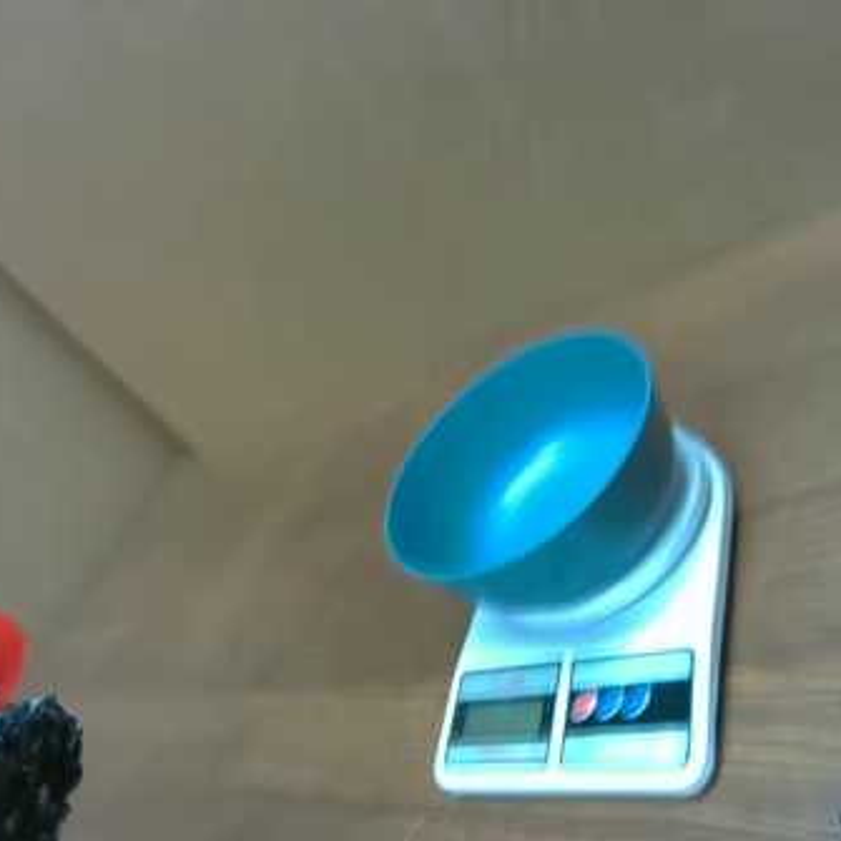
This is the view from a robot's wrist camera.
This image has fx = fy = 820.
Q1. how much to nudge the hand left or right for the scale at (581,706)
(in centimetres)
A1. Roughly 4.8 cm to the right for the scale at (581,706).

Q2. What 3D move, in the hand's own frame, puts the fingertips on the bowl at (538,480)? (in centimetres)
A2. In the end effector's own frame, reaching the bowl at (538,480) takes a move of 3.4 cm to the right, 15.4 cm down and 37.2 cm forward.

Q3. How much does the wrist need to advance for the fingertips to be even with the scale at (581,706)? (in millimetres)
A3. 234 mm.

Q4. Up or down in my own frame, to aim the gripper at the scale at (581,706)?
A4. For pointing at the scale at (581,706), the required vertical shift in gripper coordinates is down.

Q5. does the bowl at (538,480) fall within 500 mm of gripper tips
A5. Yes.

